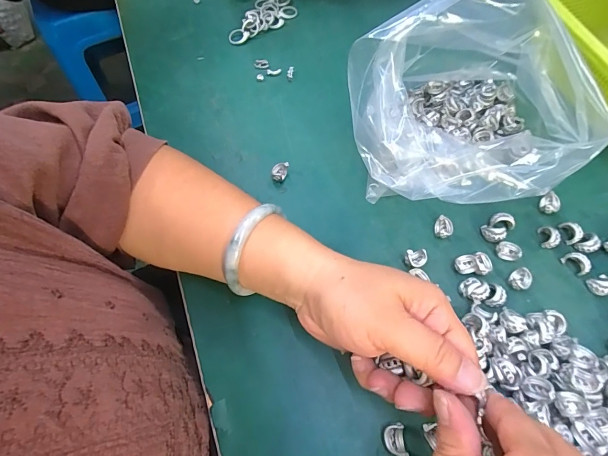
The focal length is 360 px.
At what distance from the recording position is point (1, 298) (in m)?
0.16

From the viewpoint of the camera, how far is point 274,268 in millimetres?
227

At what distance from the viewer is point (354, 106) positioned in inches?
9.84

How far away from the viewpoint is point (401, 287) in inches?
8.16

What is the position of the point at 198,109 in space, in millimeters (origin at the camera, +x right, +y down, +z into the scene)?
(-115, -130, 375)

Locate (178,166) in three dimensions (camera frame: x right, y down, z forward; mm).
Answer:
(-95, -47, 264)

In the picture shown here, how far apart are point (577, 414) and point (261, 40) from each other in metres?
0.45

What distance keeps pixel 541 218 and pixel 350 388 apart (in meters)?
0.22

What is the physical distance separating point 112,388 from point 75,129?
0.564 ft

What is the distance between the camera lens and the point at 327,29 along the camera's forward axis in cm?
42.3

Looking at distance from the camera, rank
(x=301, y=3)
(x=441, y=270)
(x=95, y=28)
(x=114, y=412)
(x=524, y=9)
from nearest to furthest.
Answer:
(x=114, y=412)
(x=524, y=9)
(x=441, y=270)
(x=301, y=3)
(x=95, y=28)

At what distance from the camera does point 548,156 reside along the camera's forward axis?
0.24 m

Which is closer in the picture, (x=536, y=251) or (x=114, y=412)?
(x=114, y=412)

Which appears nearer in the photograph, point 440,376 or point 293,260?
point 440,376

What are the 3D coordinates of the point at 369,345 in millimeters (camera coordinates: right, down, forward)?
(34, 61, 199)

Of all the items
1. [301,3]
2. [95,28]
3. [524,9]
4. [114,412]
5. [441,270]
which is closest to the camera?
[114,412]

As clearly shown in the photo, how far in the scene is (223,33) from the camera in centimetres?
41.8

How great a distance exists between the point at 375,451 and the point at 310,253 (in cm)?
14.0

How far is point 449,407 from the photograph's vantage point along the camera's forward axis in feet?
0.61

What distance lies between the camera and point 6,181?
18.0 cm

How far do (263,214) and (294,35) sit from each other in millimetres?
291

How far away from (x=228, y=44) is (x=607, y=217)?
1.379 ft

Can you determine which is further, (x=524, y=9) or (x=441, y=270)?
(x=441, y=270)
